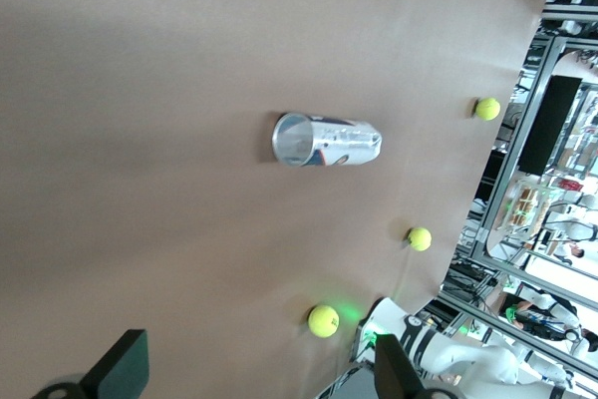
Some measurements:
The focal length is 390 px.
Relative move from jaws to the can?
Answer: 38 millimeters right, then 124 millimeters up, then 390 millimeters forward
